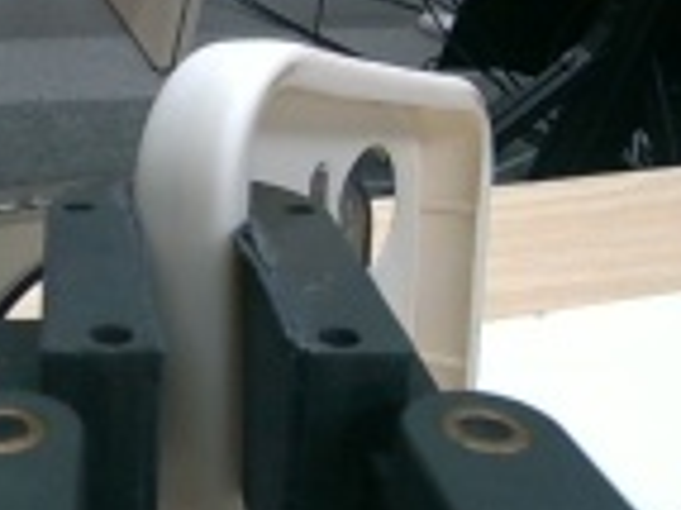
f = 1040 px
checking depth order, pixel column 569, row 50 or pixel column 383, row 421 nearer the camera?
pixel column 383, row 421
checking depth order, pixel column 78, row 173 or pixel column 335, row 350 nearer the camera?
pixel column 335, row 350
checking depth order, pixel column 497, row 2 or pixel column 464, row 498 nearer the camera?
pixel column 464, row 498
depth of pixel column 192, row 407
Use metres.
0.099
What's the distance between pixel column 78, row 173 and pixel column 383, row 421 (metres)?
1.505
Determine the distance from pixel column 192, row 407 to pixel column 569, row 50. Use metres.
1.554
